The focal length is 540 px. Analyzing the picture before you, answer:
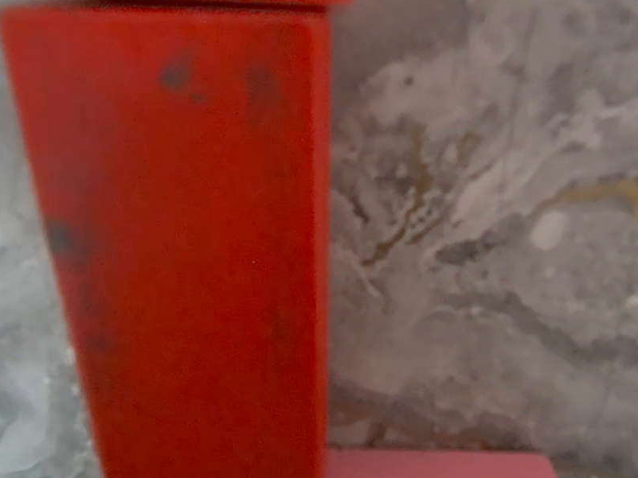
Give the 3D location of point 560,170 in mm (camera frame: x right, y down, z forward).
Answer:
(30, -8, 65)

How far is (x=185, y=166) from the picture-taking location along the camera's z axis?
0.171ft

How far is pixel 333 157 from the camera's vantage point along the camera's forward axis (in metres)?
0.066

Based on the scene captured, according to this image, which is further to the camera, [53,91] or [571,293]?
[571,293]

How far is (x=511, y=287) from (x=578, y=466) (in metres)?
0.035

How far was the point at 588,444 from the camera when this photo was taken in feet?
0.268

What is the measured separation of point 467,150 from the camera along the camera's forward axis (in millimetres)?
65

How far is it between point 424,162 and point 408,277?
15mm

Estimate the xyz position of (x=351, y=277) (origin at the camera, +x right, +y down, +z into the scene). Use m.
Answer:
(0.005, 0.005, 0.073)

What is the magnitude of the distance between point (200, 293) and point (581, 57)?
0.049 m

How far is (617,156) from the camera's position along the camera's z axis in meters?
0.064

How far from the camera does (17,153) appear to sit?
69 mm

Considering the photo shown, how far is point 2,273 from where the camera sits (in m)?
0.076

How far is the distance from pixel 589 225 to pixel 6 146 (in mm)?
74

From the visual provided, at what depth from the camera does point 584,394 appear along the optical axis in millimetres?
78

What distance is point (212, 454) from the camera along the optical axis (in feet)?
0.219

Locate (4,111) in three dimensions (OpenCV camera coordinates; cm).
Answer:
(-3.7, -1.4, 6.7)

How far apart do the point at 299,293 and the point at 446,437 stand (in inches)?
1.64

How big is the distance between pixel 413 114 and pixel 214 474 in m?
0.049
